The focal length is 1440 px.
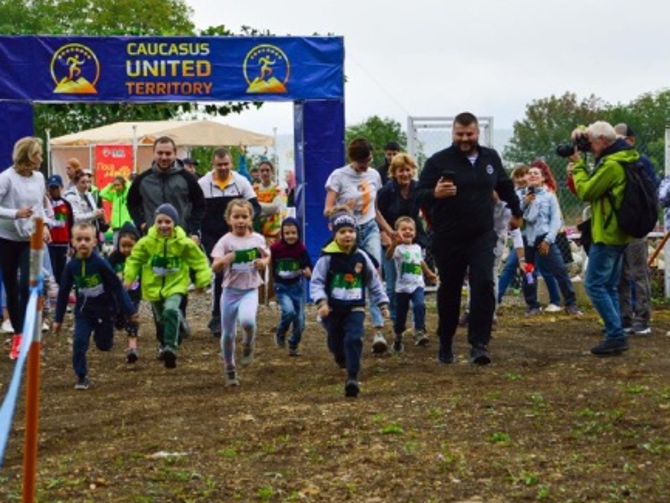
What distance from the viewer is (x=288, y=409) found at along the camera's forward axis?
32.7ft

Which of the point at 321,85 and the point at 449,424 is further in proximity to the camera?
the point at 321,85

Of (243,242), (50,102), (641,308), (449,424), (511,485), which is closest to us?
(511,485)

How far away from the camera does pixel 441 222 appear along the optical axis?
12208 mm

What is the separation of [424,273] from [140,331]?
353cm

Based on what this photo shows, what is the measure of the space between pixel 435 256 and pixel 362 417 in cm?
321

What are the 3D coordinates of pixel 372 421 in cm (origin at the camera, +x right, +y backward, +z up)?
(24, -925, -109)

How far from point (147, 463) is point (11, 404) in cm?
345

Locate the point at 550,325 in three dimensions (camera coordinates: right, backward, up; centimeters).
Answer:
(244, -1642, -84)

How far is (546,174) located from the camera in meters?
18.0

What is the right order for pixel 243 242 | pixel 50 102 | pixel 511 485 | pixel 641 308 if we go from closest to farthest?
pixel 511 485 < pixel 243 242 < pixel 641 308 < pixel 50 102

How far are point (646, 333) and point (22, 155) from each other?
6669mm

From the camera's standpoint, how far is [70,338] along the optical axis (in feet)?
51.8

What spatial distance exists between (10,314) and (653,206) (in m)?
6.20

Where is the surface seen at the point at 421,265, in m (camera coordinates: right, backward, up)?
(0.83, -13.85, -0.13)

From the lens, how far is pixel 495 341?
1449 centimetres

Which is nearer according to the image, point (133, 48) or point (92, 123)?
point (133, 48)

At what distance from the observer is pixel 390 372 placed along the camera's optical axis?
473 inches

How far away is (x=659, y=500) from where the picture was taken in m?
7.00

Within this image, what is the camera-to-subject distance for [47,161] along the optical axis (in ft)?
114

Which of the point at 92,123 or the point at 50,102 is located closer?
the point at 50,102

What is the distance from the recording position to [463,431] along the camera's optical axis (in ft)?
29.3

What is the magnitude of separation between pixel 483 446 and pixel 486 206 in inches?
158
